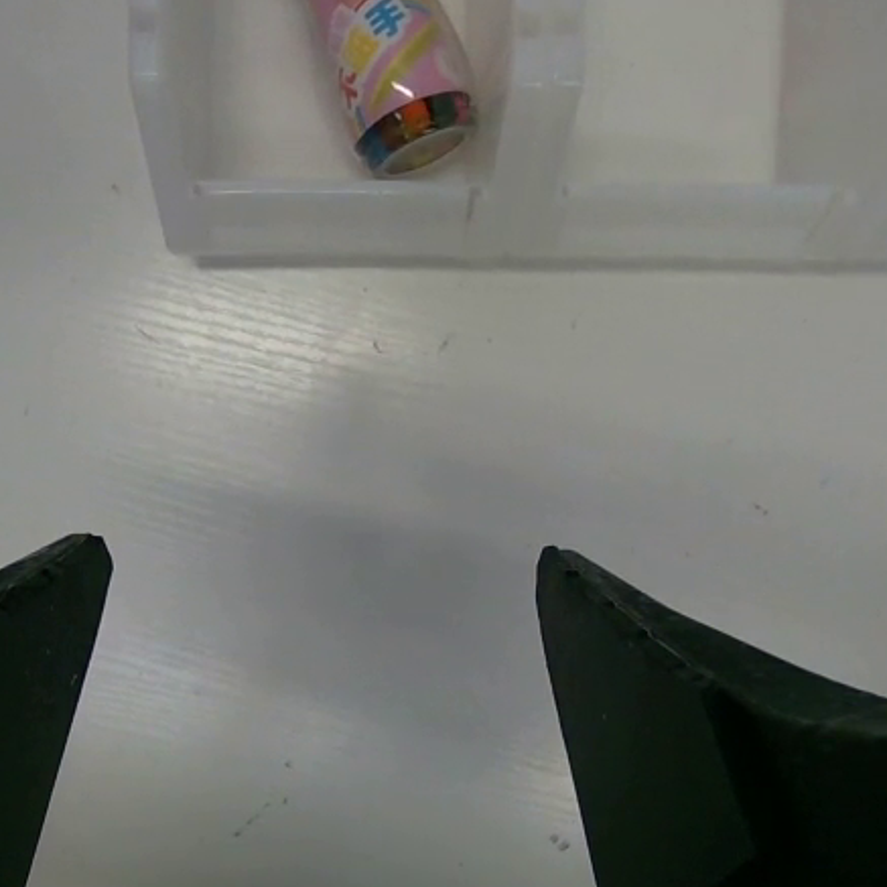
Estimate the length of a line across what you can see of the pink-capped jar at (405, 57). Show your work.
Physical size ≈ 4.2 cm
Edges: (338, 79), (460, 40)
Size in the image = √((460 − 338)² + (79 − 40)²) = 128 px
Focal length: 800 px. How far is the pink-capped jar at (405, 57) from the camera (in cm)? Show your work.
Depth = focal length × physical size / size in the image = 800 × 4.2 / 128 = 26.2 cm
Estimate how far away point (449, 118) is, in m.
0.259
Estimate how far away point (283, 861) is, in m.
0.331
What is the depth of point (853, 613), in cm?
32.1
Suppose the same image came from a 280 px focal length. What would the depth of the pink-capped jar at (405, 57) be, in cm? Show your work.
Depth = focal length × physical size / size in the image = 280 × 4.2 / 128 = 9.2 cm
